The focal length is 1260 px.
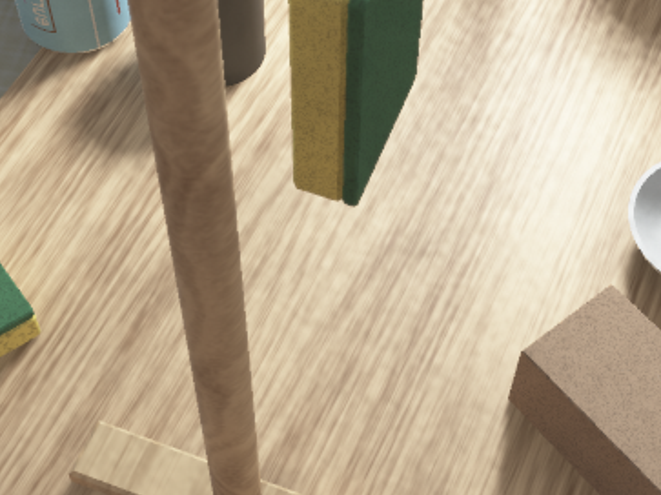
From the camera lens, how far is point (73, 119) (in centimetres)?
73.0

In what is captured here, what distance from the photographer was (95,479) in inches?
23.51

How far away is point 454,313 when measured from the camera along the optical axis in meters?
0.662

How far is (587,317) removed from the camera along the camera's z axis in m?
0.601

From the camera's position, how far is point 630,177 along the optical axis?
28.05 inches

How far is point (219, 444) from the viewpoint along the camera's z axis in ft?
1.680
